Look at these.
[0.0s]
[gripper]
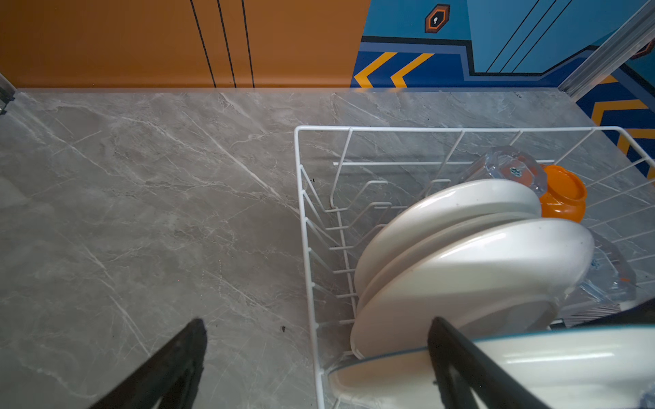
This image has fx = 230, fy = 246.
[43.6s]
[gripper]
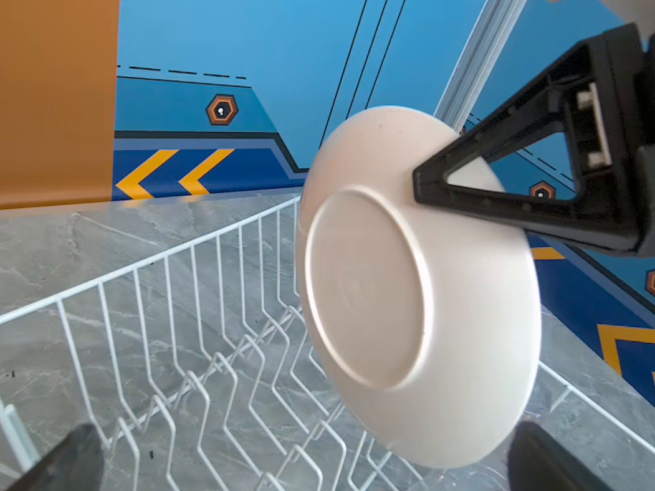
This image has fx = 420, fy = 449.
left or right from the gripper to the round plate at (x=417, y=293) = Right.
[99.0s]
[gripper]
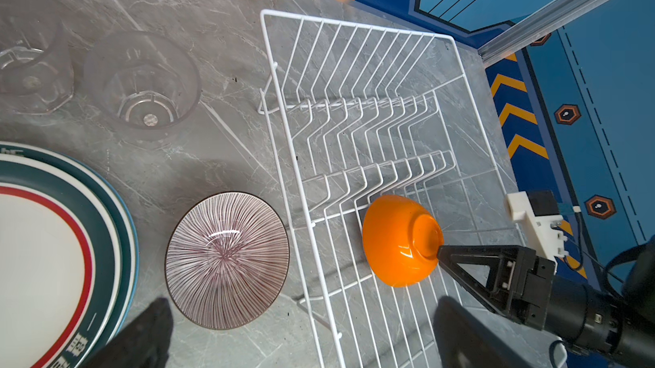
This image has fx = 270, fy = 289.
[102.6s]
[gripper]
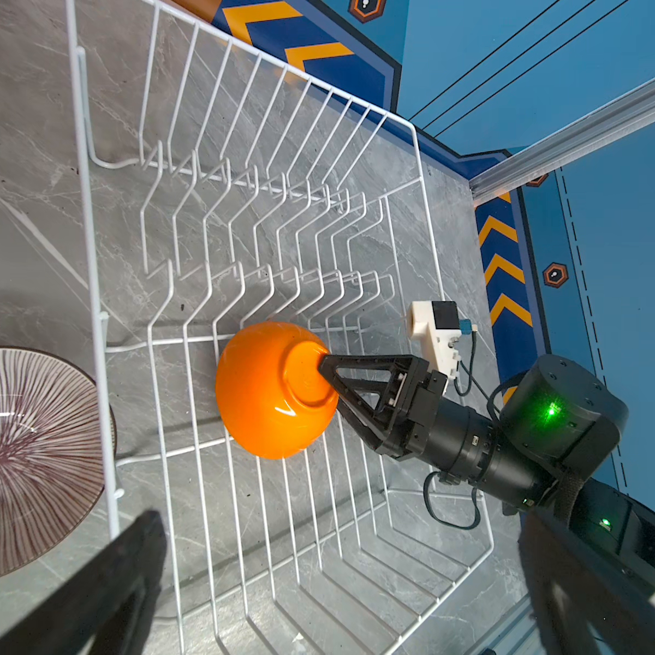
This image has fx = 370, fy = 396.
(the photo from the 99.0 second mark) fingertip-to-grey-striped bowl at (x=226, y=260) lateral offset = Left 8.3 centimeters.
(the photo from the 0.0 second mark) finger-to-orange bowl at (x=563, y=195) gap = 36.4 centimeters.
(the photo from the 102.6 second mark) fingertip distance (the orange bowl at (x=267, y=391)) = 20.0 centimeters.
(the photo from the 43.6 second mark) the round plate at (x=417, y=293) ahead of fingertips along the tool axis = 9.2 centimeters.
